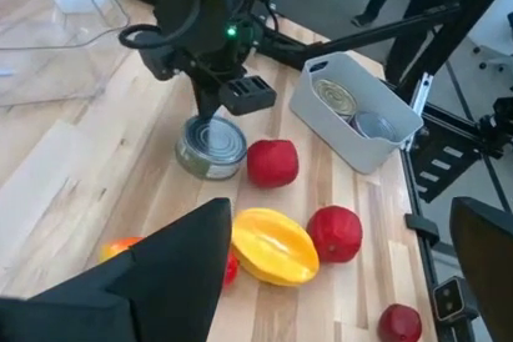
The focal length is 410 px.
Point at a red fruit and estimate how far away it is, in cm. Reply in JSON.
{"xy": [333, 225], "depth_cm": 45.8}
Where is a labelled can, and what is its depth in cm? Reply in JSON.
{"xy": [211, 144], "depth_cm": 48.6}
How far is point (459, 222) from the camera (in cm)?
10.3
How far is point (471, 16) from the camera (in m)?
0.686
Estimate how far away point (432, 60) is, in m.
0.746
